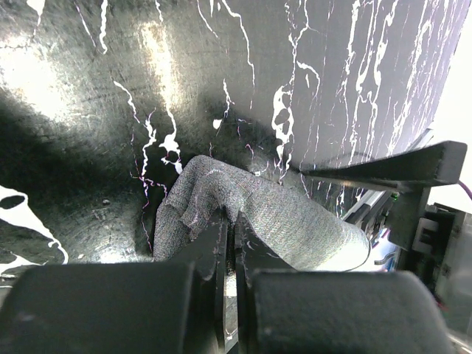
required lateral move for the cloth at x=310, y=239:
right
